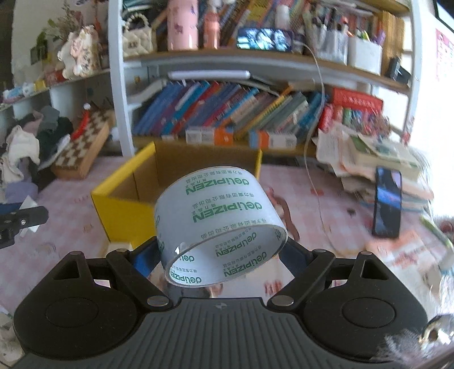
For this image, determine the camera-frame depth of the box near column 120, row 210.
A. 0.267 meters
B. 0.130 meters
A. 0.267 meters
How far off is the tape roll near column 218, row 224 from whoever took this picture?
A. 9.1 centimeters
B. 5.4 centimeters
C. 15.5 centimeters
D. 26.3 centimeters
A. 9.1 centimeters
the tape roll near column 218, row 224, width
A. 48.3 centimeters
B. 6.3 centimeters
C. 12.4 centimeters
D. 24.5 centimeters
B. 6.3 centimeters
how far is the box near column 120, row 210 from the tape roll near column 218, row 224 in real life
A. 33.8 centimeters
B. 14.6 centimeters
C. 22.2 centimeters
C. 22.2 centimeters
